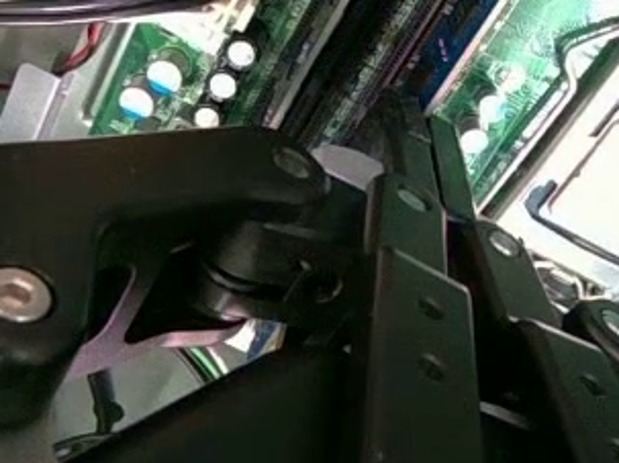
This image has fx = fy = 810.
Give me the depth of the spot at pixel x=227, y=247.

It's 4.4in away.

What is the Euclidean distance between the spot at pixel x=517, y=96 and the spot at pixel x=297, y=433?

The distance is about 4.9in.

When you look at this picture and think about how far things are from the camera, which would you say is nearer, the spot at pixel x=297, y=433 or the spot at pixel x=356, y=54?

the spot at pixel x=297, y=433

Not the pixel distance, the real one: how far is the spot at pixel x=123, y=221 from the spot at pixel x=544, y=211?

I'd say 5.0in.

Camera-to-spot at pixel x=517, y=96 range?

It's 7.2in away.

Checking: how far is the spot at pixel x=544, y=211 from my camera right now?

It's about 7.6in away.

Of the spot at pixel x=562, y=245 and the spot at pixel x=123, y=221, which has the smaller depth?

I'd say the spot at pixel x=123, y=221.

Report the point-to-point distance between the spot at pixel x=356, y=54 and the spot at pixel x=227, y=247.

It comes to 3.2in.

